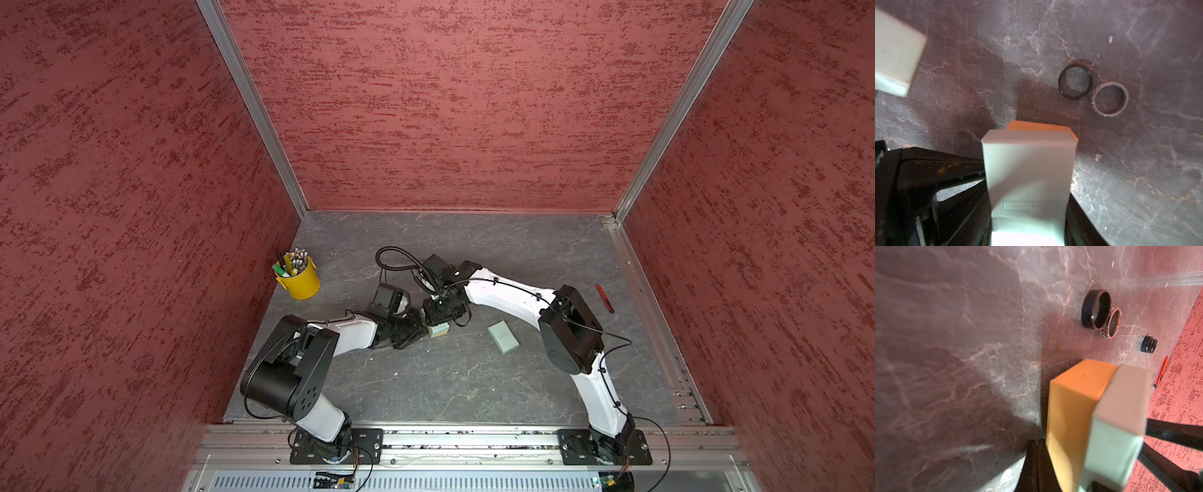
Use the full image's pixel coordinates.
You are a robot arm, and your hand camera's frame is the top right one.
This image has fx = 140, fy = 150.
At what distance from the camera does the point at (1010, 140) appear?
7.3cm
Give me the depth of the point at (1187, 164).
10.9cm
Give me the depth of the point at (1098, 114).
10.9cm
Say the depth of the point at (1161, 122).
10.4cm
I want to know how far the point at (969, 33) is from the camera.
10.7cm
